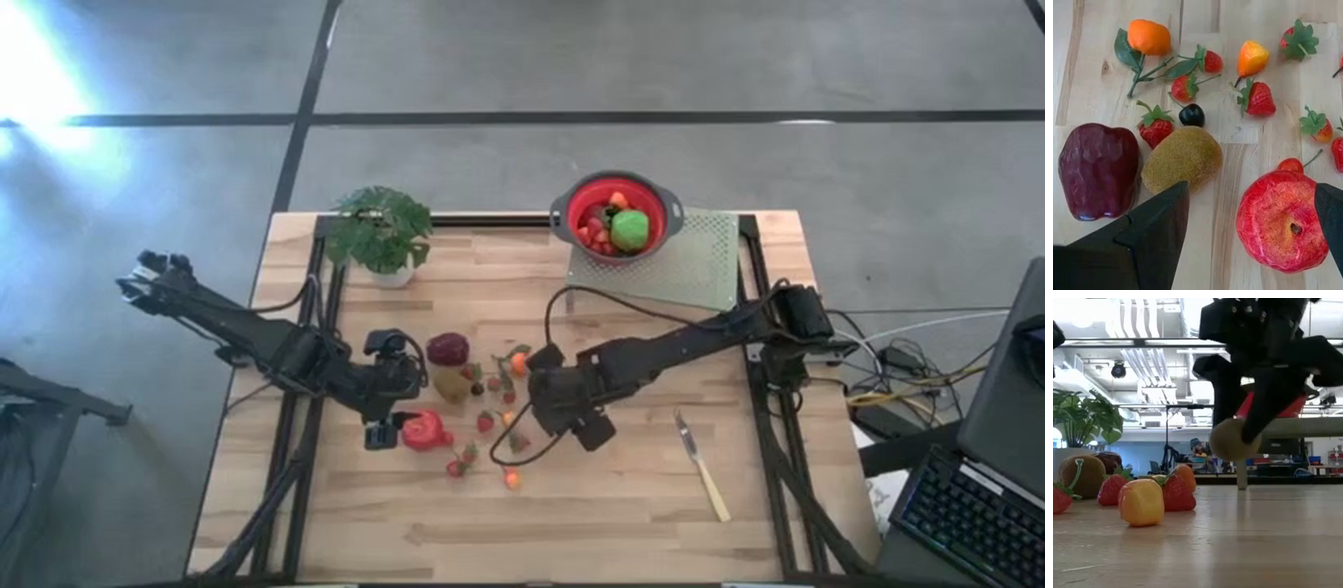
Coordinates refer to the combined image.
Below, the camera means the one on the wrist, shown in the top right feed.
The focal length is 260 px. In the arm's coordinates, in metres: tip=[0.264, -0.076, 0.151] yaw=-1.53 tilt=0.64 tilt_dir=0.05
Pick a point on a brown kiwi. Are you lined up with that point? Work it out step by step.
Brown kiwi: at (1183, 157)
Where the gripper would land, going straight down: (1244, 208)
Gap right in the image ≈ -0.048 m
Gap up in the image ≈ 0.041 m
Image right, in the arm's axes = (cos(yaw), sin(yaw)) = (cos(-1.53), sin(-1.53)) = (0.041, -0.999)
Image up, in the arm's axes = (-sin(yaw), cos(yaw)) = (0.999, 0.041)
Move = gap right × image right + gap up × image up = -0.048 × (0.041, -0.999) + 0.041 × (0.999, 0.041) = (0.039, 0.050) m
Target = tip + move = (0.264, -0.076) + (0.039, 0.050) = (0.303, -0.026) m
Distance to move = √(0.039² + 0.050²) = 0.063 m
Lined up (within 0.02 m)? 0.063 ≥ 0.02, so no
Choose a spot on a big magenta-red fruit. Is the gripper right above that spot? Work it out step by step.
Big magenta-red fruit: at (1282, 219)
Where the gripper would land, going straight down: (1244, 208)
Gap right in the image ≈ 0.026 m
Gap up in the image ≈ -0.009 m
Image right, in the arm's axes = (cos(yaw), sin(yaw)) = (cos(-1.53), sin(-1.53)) = (0.041, -0.999)
Image up, in the arm's axes = (-sin(yaw), cos(yaw)) = (0.999, 0.041)
Move = gap right × image right + gap up × image up = 0.026 × (0.041, -0.999) + (-0.009) × (0.999, 0.041) = (-0.008, -0.026) m
Target = tip + move = (0.264, -0.076) + (-0.008, -0.026) = (0.256, -0.102) m
Distance to move = √((-0.008)² + (-0.026)²) = 0.027 m
Lined up (within 0.02 m)? 0.027 ≥ 0.02, so no
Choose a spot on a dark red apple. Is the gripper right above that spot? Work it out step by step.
Dark red apple: at (1098, 168)
Where the gripper would land, going straight down: (1244, 208)
Gap right in the image ≈ -0.116 m
Gap up in the image ≈ 0.031 m
Image right, in the arm's axes = (cos(yaw), sin(yaw)) = (cos(-1.53), sin(-1.53)) = (0.041, -0.999)
Image up, in the arm's axes = (-sin(yaw), cos(yaw)) = (0.999, 0.041)
Move = gap right × image right + gap up × image up = -0.116 × (0.041, -0.999) + 0.031 × (0.999, 0.041) = (0.026, 0.117) m
Target = tip + move = (0.264, -0.076) + (0.026, 0.117) = (0.290, 0.041) m
Distance to move = √(0.026² + 0.117²) = 0.120 m
Lined up (within 0.02 m)? 0.120 ≥ 0.02, so no
